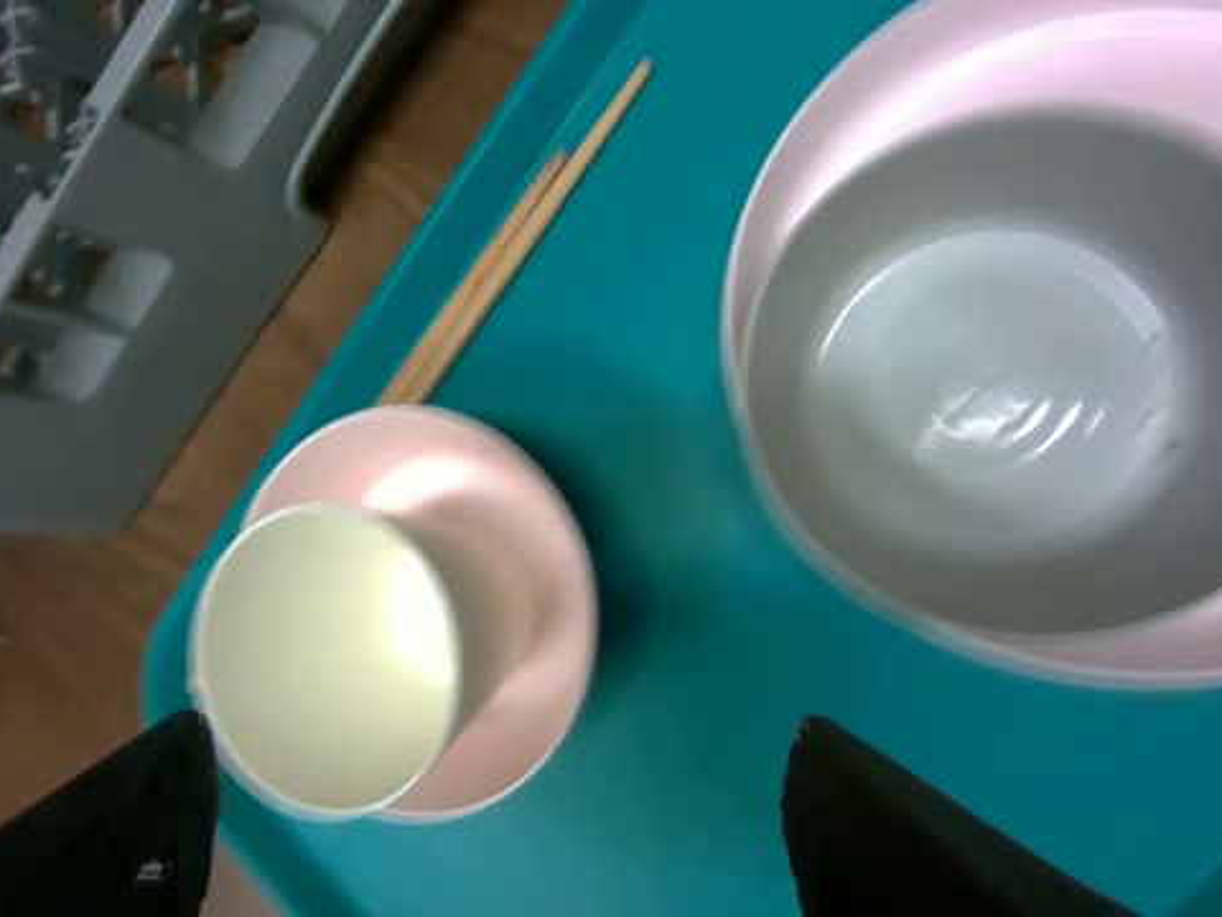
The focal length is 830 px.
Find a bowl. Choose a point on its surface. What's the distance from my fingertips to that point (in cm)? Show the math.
Where the fingertips would meet: pixel (495, 758), depth ≈ 9.5 cm
Bowl: pixel (1027, 368), depth ≈ 22.1 cm
Ahead = object depth − fingertip depth = 22.1 − 9.5 = 12.6 cm
Right of the fingertips ≈ 14.3 cm
Down from the fingertips ≈ -5.8 cm
Distance = √(ahead² + right² + down²) = √(12.6² + 14.3² + (-5.8)²) = 19.9 cm
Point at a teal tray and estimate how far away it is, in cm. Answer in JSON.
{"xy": [1129, 780], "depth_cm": 21.7}
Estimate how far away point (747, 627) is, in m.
0.253
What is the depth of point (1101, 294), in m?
0.215
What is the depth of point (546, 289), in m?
0.279
